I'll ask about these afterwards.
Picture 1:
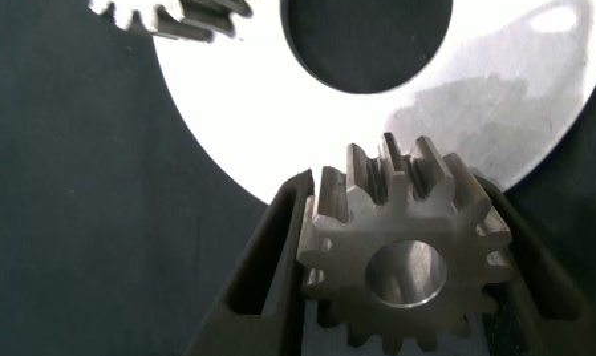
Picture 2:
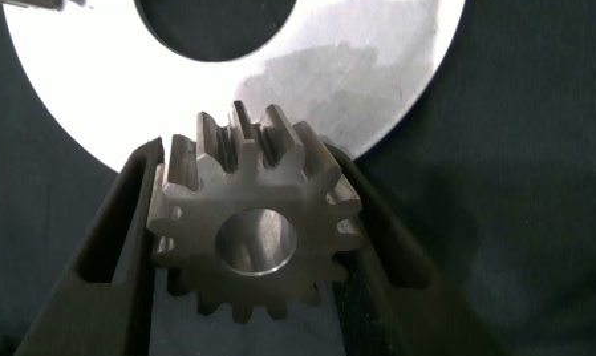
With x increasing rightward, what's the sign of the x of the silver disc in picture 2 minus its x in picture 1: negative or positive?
Negative
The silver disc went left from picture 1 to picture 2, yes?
Yes
